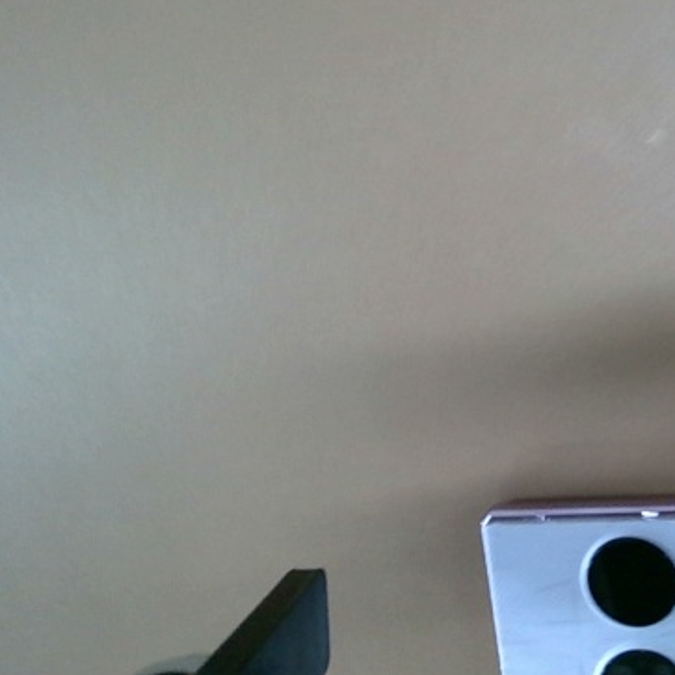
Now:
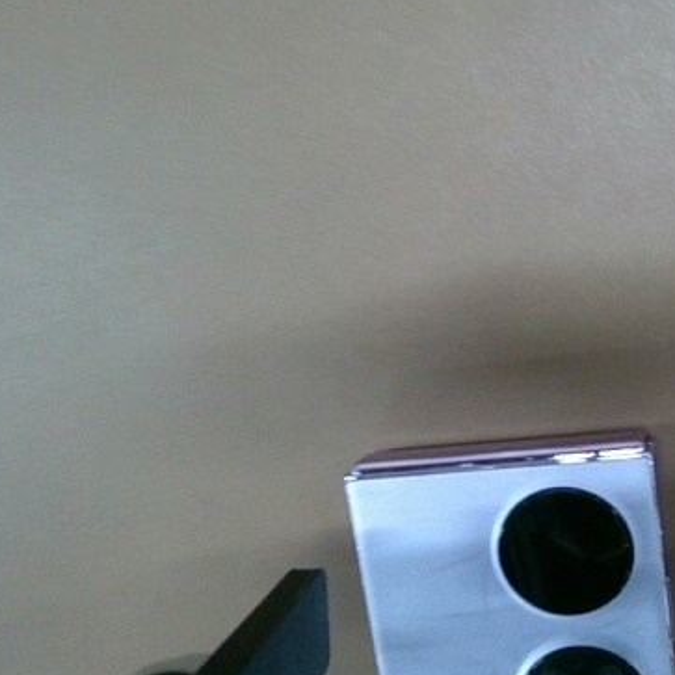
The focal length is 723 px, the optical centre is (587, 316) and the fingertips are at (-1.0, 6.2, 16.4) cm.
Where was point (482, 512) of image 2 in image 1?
[574, 551]
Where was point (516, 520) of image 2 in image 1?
[598, 557]
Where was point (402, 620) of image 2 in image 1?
[516, 623]
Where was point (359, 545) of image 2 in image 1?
[489, 569]
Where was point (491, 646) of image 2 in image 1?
[579, 645]
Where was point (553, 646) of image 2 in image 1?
[623, 648]
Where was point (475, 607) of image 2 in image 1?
[568, 617]
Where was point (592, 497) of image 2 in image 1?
[653, 544]
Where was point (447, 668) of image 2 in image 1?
[547, 659]
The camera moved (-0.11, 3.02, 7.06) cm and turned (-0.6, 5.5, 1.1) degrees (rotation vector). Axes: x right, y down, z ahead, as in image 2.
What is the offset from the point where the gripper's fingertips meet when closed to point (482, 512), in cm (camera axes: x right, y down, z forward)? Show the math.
Match in image 1: (574, 551)
Lens distortion: small
With the camera's turn undone = (574, 551) rotated by (0.6, -5.5, -1.1) degrees = (509, 545)
Parallax in y = 545 - 512 = 33 px
Pixels from centre = 545 - 316 = 229 px
Depth = (focal length * move down - pixels from centre * move ahead) / parallax = (723 * 3.02 - 229 * 7.06) / 33 = (2183.46 - 1616.74) / 33 = 566.72 / 33 = 17.2 cm
Right of the camera = (x - centre x) * depth / focal length = (482 - 587) * 17.2 / 723 = -2.5 cm
Down from the camera = (y - centre y) * depth / focal length = (512 - 316) * 17.2 / 723 = 4.7 cm
From the fingertips = (right, down, depth) - fingertips = (-2.5, 4.7, 17.2) - (-1.0, 6.2, 16.4) = (-1.5, -1.5, 0.8) cm
Between the fingers? maybe
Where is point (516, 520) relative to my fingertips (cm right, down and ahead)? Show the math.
Match in image 1: (598, 557)
Lens distortion: small
With the camera's turn undone = (598, 557) rotated by (0.6, -5.5, -1.1) degrees = (533, 550)
Parallax in y = 550 - 520 = 30 px
Pixels from centre = 550 - 316 = 234 px
Depth = (focal length * move down - pixels from centre * move ahead) / parallax = (723 * 3.02 - 234 * 7.06) / 30 = (2183.46 - 1652.04) / 30 = 531.42 / 30 = 17.7 cm
Right of the camera = (x - centre x) * depth / focal length = (516 - 587) * 17.7 / 723 = -1.7 cm
Down from the camera = (y - centre y) * depth / focal length = (520 - 316) * 17.7 / 723 = 5.0 cm
From the fingertips = (right, down, depth) - fingertips = (-1.7, 5.0, 17.7) - (-1.0, 6.2, 16.4) = (-0.7, -1.2, 1.3) cm
Between the fingers? maybe
